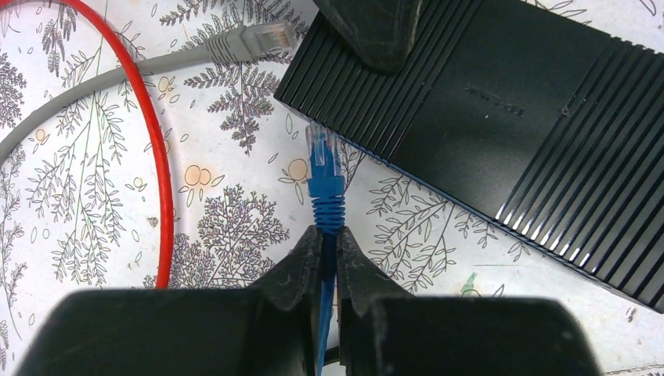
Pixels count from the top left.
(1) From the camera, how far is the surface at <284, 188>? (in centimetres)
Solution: 16.1 centimetres.
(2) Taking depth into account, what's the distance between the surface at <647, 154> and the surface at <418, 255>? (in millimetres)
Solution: 82 millimetres.
